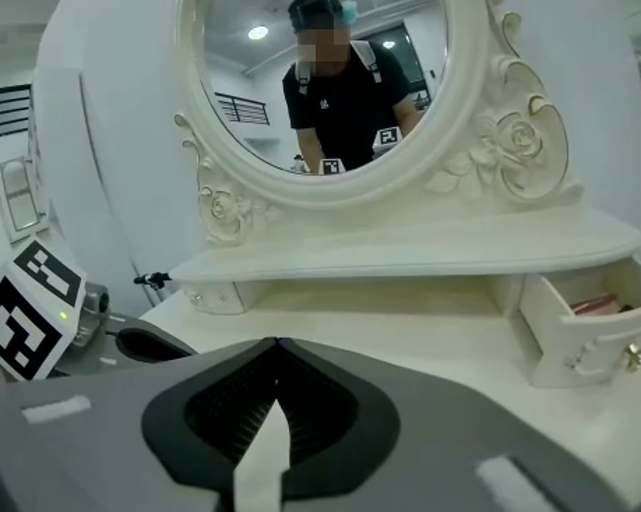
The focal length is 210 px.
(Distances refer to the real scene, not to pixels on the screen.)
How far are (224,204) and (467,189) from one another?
410mm

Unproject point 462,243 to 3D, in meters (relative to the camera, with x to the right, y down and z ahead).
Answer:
(0.164, -0.012, 0.228)

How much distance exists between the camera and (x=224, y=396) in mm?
65

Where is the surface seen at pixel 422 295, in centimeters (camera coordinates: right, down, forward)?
(14.9, 5.7, 30.1)

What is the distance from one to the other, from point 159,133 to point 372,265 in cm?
62.0

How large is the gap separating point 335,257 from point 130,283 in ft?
3.456

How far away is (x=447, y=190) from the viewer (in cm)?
27.0

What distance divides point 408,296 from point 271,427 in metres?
0.242

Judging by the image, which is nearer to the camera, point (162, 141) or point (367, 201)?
point (367, 201)

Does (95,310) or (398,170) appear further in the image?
(398,170)

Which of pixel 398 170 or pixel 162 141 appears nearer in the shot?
pixel 398 170

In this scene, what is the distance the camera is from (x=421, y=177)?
270 millimetres

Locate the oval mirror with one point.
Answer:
(320, 39)

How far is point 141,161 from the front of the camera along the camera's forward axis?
0.490 m

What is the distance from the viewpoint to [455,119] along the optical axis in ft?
0.706

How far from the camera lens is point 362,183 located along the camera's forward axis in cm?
28.9

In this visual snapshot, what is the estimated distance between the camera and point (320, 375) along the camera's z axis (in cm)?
7.5

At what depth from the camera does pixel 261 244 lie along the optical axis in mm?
407
